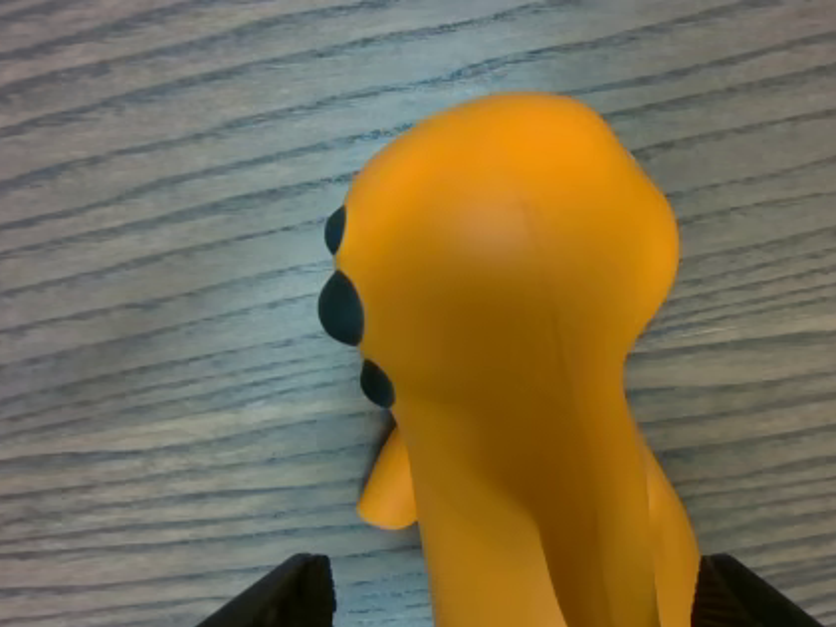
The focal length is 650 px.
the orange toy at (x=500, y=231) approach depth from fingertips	3.1 cm
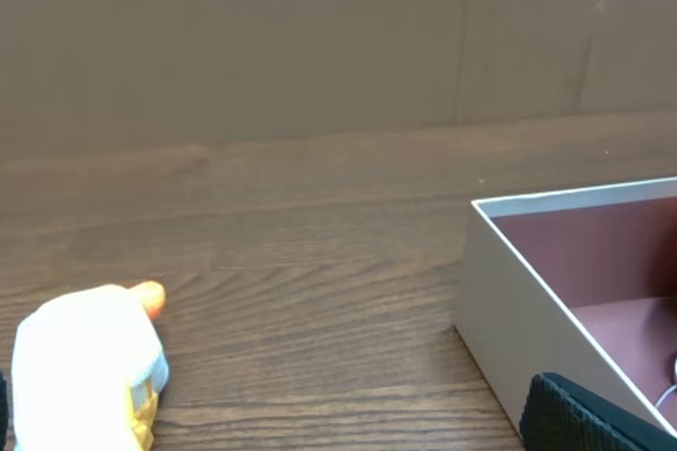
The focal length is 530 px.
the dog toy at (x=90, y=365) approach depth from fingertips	11.7 cm
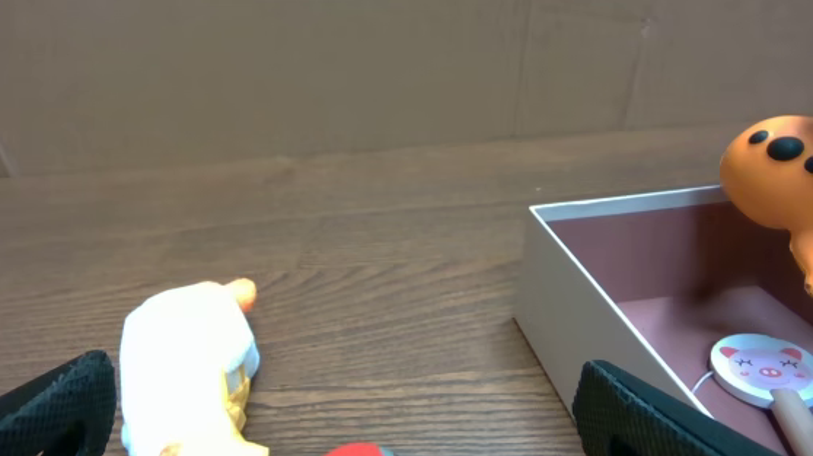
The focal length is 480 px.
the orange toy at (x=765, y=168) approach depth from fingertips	15.9 cm
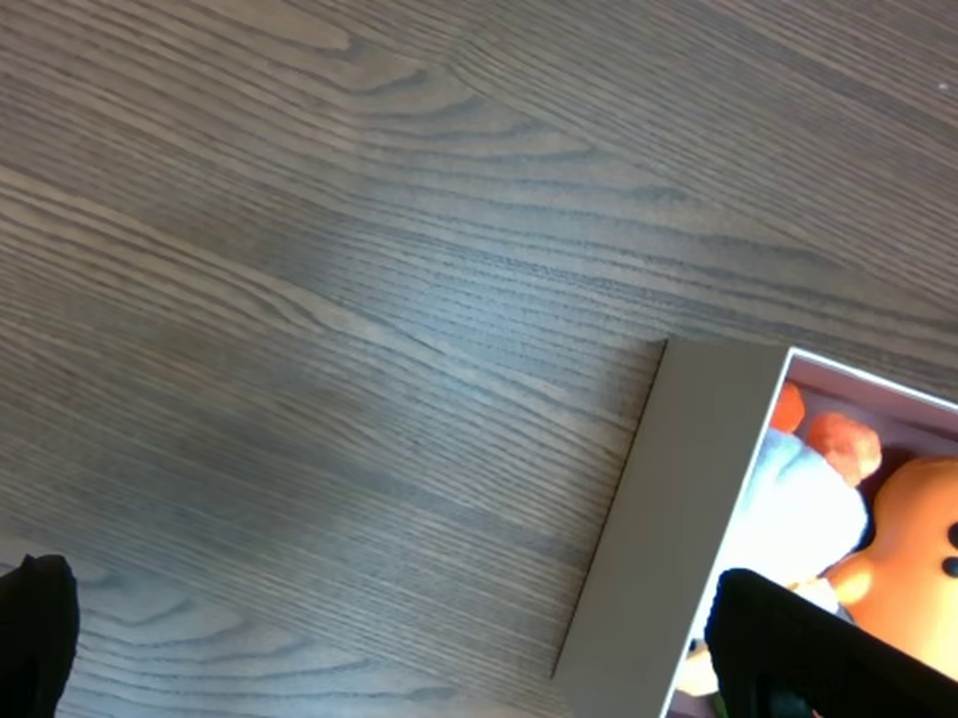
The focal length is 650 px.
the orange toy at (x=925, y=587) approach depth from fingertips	15.3 cm
